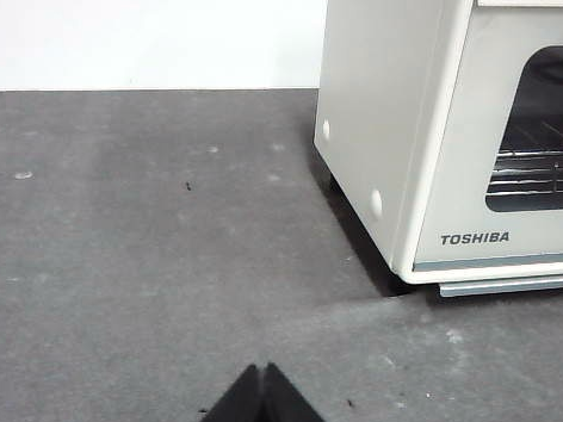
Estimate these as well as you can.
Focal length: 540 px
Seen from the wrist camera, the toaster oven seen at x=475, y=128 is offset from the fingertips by 10cm right.
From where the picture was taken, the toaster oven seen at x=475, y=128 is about 26cm away.
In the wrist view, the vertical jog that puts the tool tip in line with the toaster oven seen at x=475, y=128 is 3cm up.
